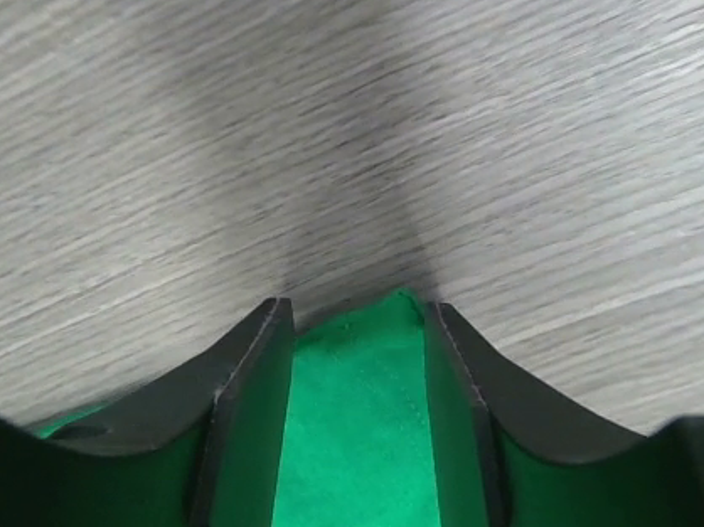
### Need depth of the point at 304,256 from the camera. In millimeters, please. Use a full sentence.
Seen from the camera, the point at 304,256 lies at a depth of 151 mm.

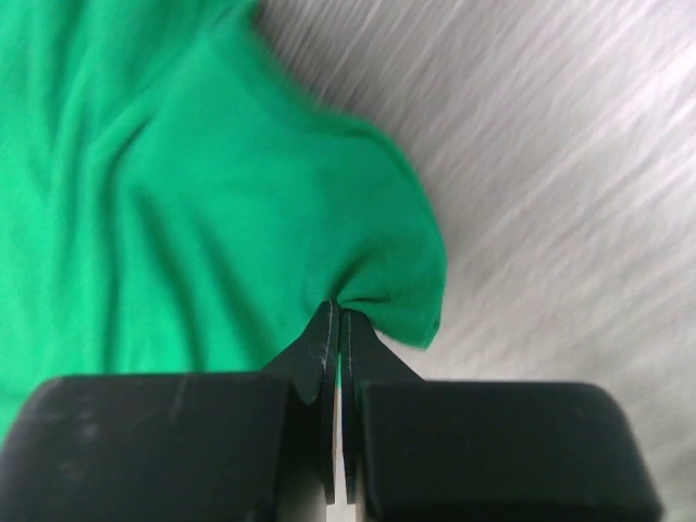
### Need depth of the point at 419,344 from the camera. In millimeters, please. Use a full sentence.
Seen from the camera, the point at 419,344 lies at a depth of 160 mm.

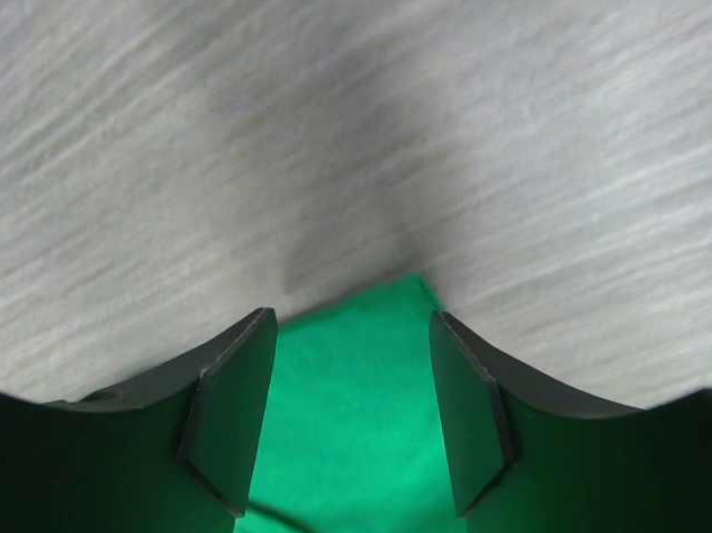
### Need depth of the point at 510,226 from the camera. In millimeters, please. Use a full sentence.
Seen from the camera, the point at 510,226 lies at a depth of 140 mm.

